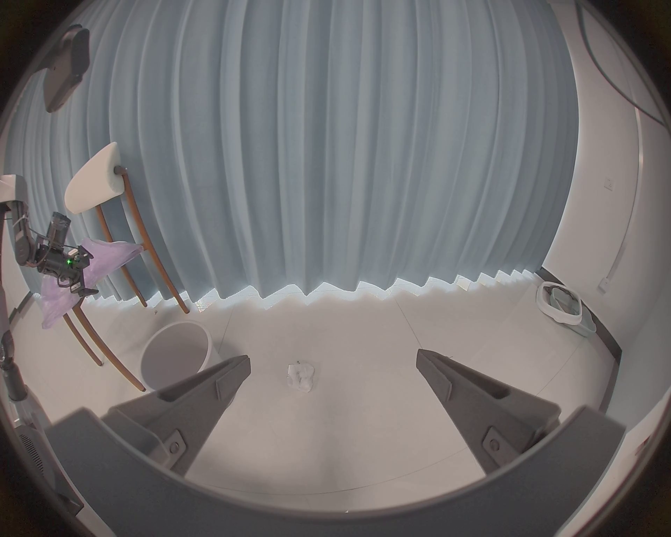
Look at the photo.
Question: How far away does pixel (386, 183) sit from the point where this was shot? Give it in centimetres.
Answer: 60.2 centimetres

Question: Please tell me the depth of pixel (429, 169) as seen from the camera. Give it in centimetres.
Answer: 57.2 centimetres

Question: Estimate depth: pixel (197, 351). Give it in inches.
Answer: 18.2 inches

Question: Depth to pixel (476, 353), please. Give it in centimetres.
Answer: 56.6 centimetres

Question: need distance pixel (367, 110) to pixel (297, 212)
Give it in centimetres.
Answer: 41.5 centimetres

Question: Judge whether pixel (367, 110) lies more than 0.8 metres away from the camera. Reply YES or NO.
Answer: NO

